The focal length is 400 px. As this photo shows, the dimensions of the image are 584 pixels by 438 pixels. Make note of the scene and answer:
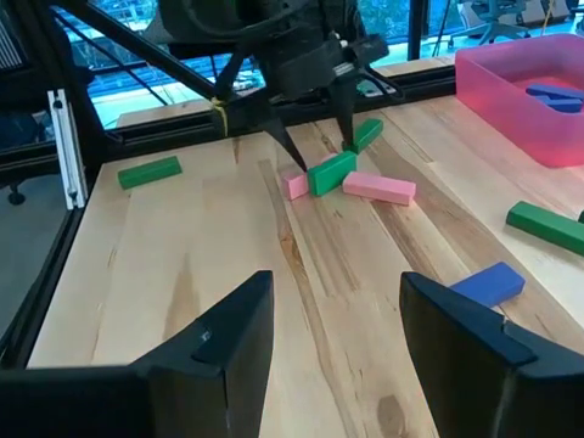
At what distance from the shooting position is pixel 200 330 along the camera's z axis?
7.2cm

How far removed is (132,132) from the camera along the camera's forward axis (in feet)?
1.944

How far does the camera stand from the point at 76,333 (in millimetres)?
327

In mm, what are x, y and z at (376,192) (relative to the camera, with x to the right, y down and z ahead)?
(89, -27, 413)

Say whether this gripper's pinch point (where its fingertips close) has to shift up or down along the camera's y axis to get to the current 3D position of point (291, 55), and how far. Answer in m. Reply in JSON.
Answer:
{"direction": "up", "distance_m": 0.151}

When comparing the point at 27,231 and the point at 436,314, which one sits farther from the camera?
the point at 27,231

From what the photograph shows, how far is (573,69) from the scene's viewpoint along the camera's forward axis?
58.2 centimetres

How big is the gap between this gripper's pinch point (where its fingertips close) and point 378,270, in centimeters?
23.8

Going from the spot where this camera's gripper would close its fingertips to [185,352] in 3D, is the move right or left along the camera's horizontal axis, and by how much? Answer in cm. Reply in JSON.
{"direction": "left", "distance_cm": 3.3}

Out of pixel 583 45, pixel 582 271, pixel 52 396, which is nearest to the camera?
pixel 52 396

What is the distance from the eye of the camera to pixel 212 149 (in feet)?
1.835

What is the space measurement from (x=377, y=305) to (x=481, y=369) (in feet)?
0.813

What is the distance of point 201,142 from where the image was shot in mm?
578

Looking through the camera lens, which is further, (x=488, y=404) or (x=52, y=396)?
(x=488, y=404)

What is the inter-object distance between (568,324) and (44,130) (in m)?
2.539

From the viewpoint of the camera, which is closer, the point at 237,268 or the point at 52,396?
the point at 52,396

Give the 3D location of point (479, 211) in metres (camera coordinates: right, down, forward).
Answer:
(0.185, -0.008, 0.382)

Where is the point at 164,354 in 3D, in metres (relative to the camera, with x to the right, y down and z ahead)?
(-0.020, 0.021, 0.063)

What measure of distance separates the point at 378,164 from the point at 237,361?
0.430 metres

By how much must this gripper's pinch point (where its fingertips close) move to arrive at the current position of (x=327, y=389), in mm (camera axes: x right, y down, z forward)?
(8, 94, 151)

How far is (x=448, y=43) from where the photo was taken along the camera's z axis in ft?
10.368

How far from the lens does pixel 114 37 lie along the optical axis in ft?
1.579

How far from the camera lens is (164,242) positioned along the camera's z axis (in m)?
0.406

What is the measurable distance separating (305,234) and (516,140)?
0.290 meters

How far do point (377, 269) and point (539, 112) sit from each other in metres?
0.265

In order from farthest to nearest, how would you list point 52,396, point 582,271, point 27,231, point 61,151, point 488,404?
point 27,231 > point 61,151 > point 582,271 > point 488,404 > point 52,396

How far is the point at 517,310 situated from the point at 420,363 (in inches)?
9.49
